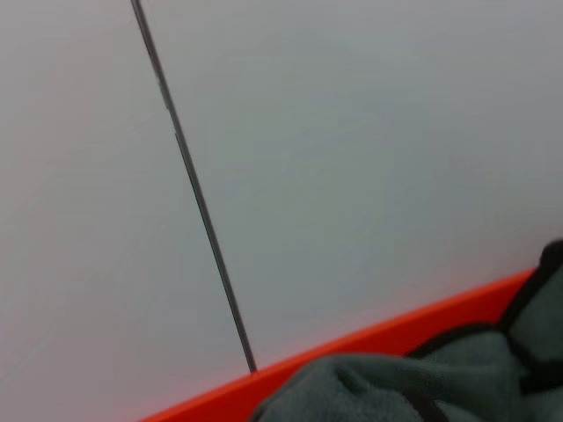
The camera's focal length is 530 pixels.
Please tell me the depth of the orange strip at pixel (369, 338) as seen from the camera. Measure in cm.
Along the camera's viewing axis, the orange strip at pixel (369, 338) is 32.1 cm out.

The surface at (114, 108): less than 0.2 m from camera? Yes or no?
no

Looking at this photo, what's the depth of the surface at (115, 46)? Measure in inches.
The distance between the lens and the surface at (115, 46) is 11.1 in.

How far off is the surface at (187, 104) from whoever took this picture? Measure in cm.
The distance between the lens and the surface at (187, 104) is 28.9 cm.

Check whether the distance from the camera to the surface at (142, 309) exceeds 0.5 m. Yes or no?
no

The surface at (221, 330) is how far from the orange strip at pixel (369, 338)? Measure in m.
A string stretched from the orange strip at pixel (369, 338) to the surface at (221, 330) would measure 0.089 m.

